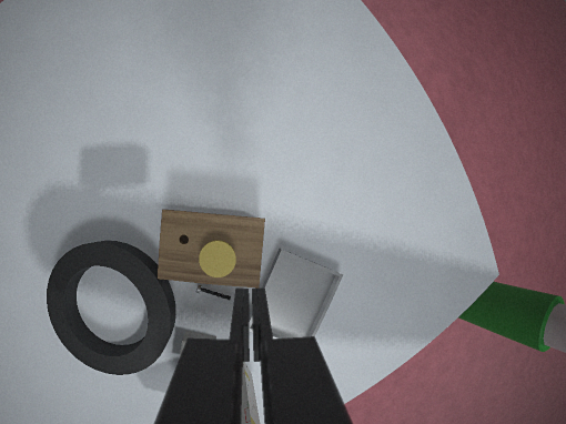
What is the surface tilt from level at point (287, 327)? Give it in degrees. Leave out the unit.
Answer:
0
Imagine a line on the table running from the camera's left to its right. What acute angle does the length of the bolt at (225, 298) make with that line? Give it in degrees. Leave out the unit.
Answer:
18
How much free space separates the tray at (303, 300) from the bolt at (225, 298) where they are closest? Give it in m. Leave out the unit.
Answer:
0.02
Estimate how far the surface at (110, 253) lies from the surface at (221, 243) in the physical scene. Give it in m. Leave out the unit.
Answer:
0.09
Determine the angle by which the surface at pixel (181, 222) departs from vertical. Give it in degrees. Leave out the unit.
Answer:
90
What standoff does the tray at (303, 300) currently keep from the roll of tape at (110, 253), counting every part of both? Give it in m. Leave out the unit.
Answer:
0.06
